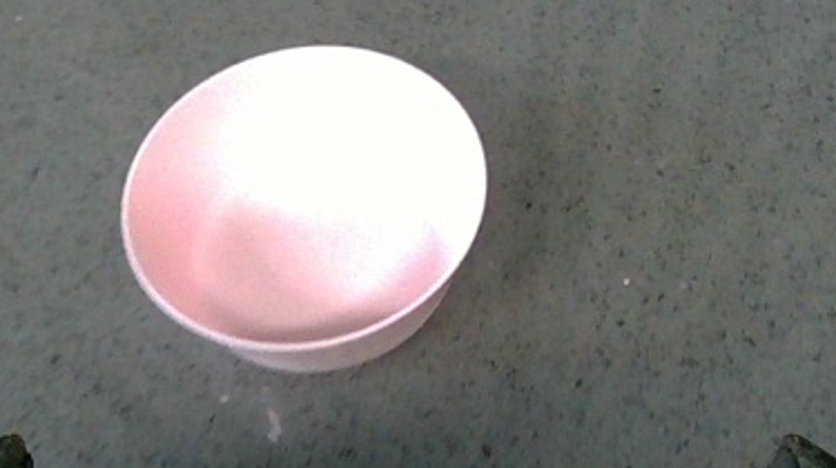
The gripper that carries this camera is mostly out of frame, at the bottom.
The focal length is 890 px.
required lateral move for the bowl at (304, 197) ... left
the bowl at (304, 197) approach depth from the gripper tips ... 9.1 inches
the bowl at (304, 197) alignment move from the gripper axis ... 0.7 inches to the left / 3.1 inches down
